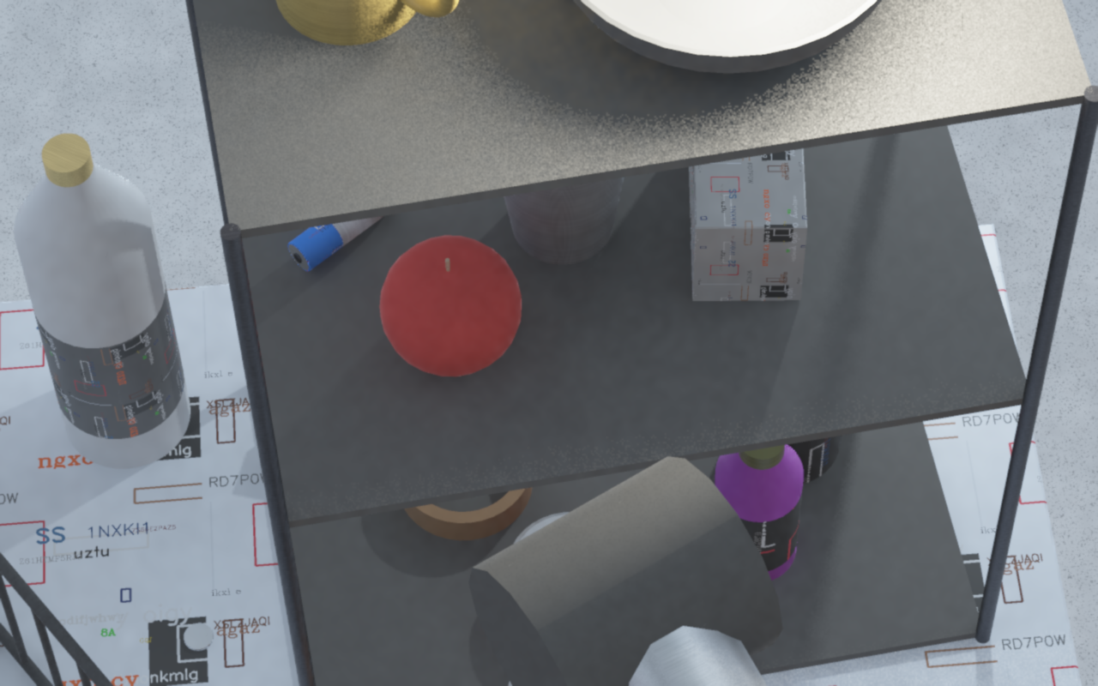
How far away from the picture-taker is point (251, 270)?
200.5cm

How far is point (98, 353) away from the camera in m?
2.16

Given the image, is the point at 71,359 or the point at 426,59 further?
the point at 71,359

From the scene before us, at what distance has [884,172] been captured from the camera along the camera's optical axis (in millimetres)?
2037

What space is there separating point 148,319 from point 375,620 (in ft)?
0.83

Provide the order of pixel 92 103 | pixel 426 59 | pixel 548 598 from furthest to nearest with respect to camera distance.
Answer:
1. pixel 92 103
2. pixel 426 59
3. pixel 548 598

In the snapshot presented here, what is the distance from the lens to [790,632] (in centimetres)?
220.0

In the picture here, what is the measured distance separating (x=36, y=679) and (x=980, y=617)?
624 mm

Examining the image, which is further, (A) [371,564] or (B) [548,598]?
(A) [371,564]

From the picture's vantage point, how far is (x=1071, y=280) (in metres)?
3.22

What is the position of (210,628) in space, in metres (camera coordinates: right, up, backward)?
(-0.226, -0.191, -2.214)

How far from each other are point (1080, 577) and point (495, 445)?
1.24 m

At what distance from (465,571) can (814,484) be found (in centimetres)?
24.7

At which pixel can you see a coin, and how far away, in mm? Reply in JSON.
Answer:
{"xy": [198, 636], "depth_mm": 2211}

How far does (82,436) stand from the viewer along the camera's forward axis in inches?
89.07

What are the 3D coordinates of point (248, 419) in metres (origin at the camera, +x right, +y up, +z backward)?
(-0.209, -0.053, -2.304)

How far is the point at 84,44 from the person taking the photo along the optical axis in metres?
3.40

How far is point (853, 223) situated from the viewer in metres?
2.02
